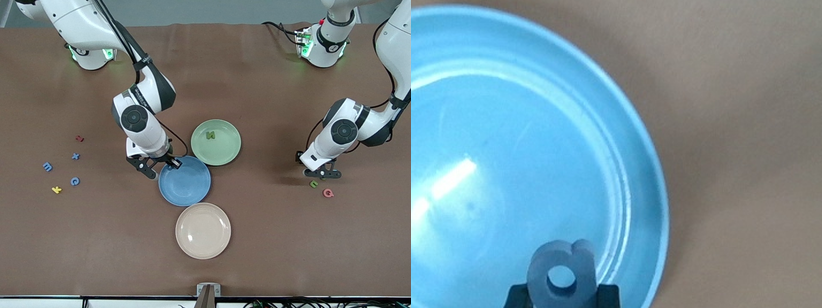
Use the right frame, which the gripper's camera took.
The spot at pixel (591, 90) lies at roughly 0.204 m from the camera.
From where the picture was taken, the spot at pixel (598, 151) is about 0.218 m away.
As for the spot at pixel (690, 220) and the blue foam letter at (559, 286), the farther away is the spot at pixel (690, 220).
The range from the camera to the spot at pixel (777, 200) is 0.226 m.
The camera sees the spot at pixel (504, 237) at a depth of 0.234 m.
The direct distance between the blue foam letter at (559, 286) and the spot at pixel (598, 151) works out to 0.079 m.
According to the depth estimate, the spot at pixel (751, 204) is 0.227 m from the camera.
